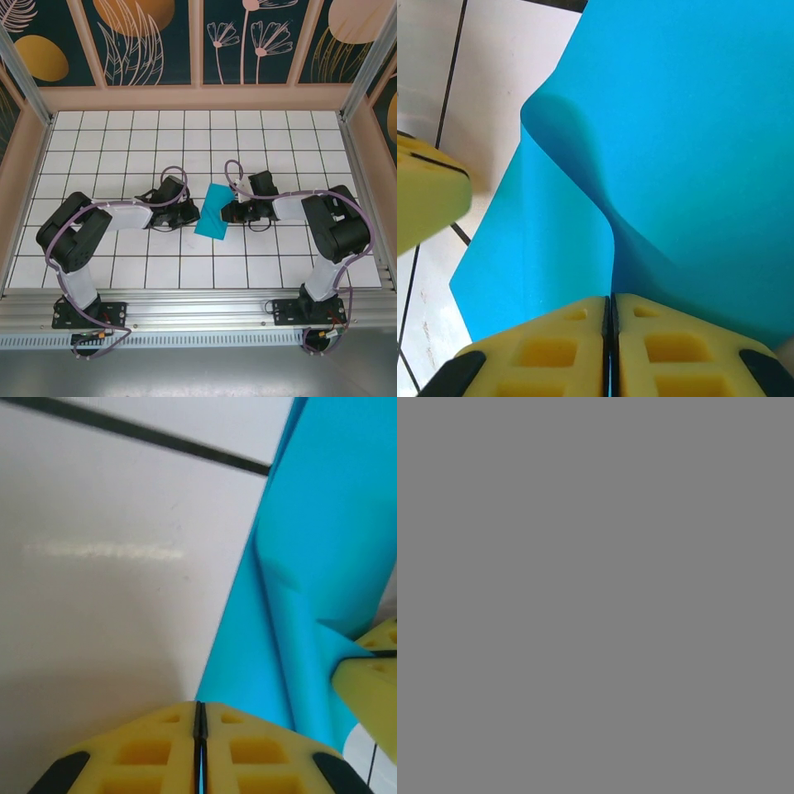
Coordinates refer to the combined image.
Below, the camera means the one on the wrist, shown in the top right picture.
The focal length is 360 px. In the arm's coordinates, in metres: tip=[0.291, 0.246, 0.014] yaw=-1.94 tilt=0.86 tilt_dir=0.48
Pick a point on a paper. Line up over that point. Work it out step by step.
Paper: pixel (724, 121)
Going straight down, the gripper lands at: (623, 310)
Offset right in the image ≈ 0.031 m
Offset up in the image ≈ 0.045 m
Image right, in the arm's axes = (cos(yaw), sin(yaw)) = (cos(-1.94), sin(-1.94)) = (-0.361, -0.933)
Image up, in the arm's axes = (-sin(yaw), cos(yaw)) = (0.933, -0.361)
Move = offset right × image right + offset up × image up = 0.031 × (-0.361, -0.933) + 0.045 × (0.933, -0.361) = (0.031, -0.045) m
Goal = tip + move = (0.291, 0.246) + (0.031, -0.045) = (0.322, 0.201) m
Distance to move = √(0.031² + (-0.045)²) = 0.055 m
Lined up before moving (within 0.02 m)? 0.055 ≥ 0.02, so no
